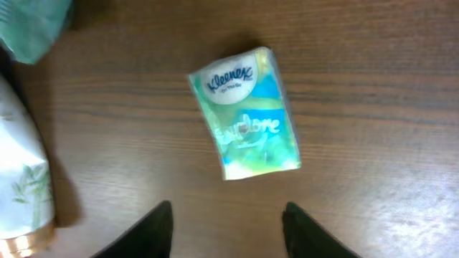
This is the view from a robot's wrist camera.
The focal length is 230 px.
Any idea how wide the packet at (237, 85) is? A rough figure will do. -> ~5 centimetres
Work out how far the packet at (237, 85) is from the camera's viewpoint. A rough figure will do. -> ~14 centimetres
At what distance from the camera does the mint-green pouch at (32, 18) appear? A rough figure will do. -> ~16 centimetres
